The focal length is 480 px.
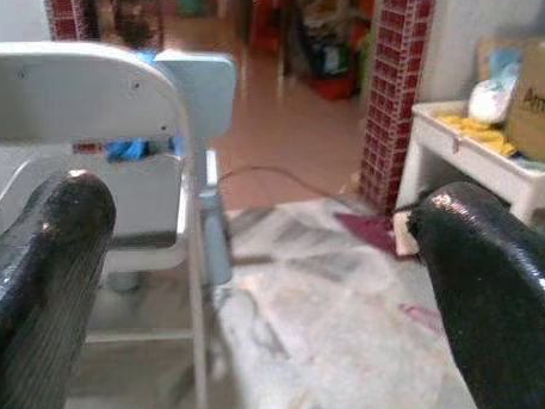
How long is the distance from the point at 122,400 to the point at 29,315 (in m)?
1.036

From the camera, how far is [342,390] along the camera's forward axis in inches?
40.14

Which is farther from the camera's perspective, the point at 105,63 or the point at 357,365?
the point at 357,365

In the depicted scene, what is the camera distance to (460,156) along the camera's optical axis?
1.216m

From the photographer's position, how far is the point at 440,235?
0.304 ft

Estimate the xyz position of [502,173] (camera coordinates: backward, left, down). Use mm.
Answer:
(-1090, -506, -70)

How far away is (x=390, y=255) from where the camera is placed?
4.660 feet

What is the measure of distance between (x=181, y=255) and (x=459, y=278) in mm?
758

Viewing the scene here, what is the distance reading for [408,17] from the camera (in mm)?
1276

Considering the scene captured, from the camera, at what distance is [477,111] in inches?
53.32

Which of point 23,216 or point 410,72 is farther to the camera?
point 410,72

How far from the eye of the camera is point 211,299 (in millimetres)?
1243

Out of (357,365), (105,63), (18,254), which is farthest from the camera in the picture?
(357,365)

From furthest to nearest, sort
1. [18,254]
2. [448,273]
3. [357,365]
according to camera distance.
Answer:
[357,365] > [448,273] > [18,254]

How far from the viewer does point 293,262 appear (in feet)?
4.528

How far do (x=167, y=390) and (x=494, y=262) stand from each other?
3.389 ft

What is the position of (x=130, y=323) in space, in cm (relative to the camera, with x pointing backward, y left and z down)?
(-110.7, 33.5, 28.1)

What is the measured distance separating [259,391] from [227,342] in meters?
0.152

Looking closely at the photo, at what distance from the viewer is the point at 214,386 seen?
3.331ft

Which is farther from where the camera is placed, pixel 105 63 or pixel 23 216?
pixel 105 63

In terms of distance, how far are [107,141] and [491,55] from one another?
1.141m

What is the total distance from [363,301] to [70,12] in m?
0.992

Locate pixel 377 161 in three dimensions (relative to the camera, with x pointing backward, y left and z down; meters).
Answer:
(-1.543, -0.331, -0.138)
